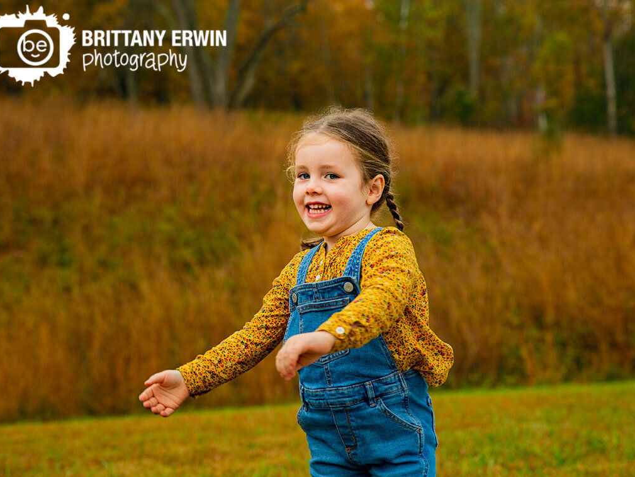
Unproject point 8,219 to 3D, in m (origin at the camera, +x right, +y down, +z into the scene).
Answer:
(-5.34, -0.33, 12.14)

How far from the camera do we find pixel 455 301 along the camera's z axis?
9.47m

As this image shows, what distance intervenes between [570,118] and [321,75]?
12348mm

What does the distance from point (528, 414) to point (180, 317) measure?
14.9 ft

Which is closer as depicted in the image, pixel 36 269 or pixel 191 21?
pixel 36 269

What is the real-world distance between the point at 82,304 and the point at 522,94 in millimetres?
33611

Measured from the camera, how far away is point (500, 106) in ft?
118

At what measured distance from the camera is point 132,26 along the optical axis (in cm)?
2418

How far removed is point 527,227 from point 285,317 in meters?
10.5

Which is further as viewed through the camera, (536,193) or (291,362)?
(536,193)

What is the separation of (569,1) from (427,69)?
6.24 m

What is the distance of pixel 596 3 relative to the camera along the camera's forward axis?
27.5 meters

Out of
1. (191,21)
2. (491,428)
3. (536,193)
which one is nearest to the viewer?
(491,428)

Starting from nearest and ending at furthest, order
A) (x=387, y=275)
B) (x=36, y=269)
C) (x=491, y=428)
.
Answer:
(x=387, y=275)
(x=491, y=428)
(x=36, y=269)

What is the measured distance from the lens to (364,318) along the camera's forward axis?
6.57 ft

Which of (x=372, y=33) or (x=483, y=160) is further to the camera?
(x=372, y=33)

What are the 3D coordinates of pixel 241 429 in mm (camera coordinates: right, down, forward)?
(-633, 1586, 5805)

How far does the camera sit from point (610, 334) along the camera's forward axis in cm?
931

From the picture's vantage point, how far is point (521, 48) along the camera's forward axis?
34949mm

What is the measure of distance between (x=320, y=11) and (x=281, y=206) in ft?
81.8

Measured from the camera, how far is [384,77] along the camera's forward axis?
25.6 m

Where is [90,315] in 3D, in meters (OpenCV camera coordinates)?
(-2.89, 0.98, 8.92)

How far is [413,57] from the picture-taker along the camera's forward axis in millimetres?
24632
